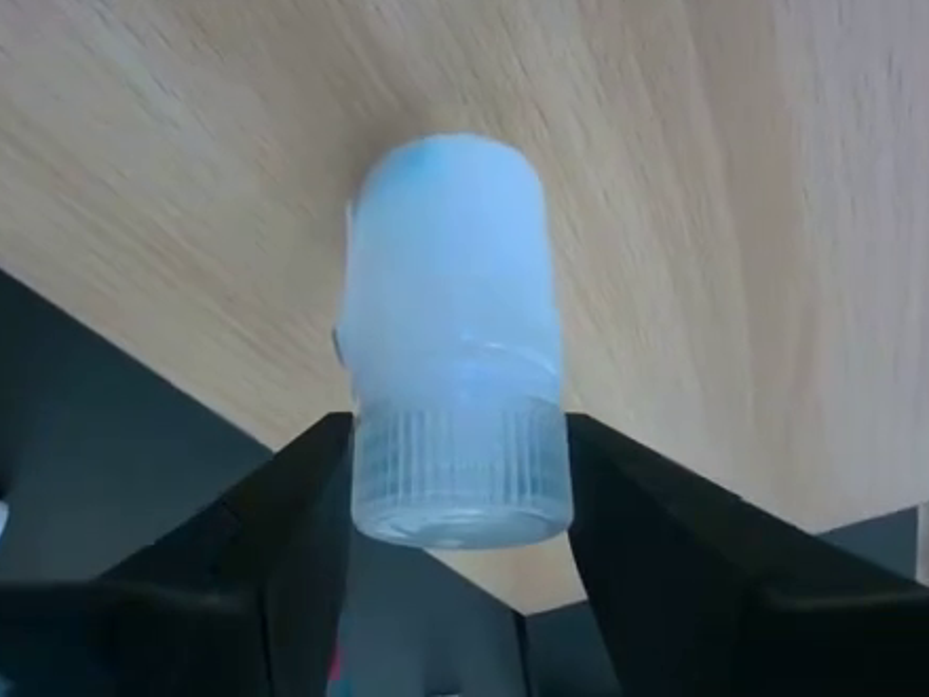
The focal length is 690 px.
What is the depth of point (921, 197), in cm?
14.2
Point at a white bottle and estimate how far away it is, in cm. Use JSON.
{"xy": [452, 423], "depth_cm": 9.2}
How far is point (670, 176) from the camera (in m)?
0.131
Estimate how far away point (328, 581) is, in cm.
8.3
